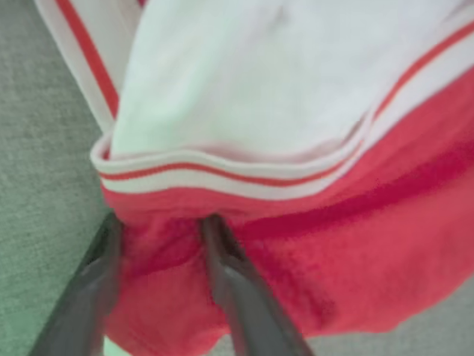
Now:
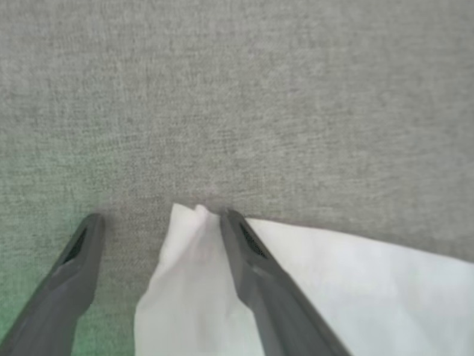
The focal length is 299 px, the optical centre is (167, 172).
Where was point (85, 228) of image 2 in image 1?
on the gripper
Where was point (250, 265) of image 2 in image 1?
on the gripper
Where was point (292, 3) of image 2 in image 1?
out of view
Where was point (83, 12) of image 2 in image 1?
out of view
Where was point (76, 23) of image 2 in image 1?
out of view
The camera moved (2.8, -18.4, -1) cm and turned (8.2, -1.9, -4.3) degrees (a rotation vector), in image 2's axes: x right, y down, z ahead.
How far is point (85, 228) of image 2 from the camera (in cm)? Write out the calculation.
Same point in image 1: it moves with the camera, so can't triangulate
Estimated depth ≈ 9.2 cm
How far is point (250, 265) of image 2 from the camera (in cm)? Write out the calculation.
Same point in image 1: it moves with the camera, so can't triangulate
Estimated depth ≈ 7.5 cm
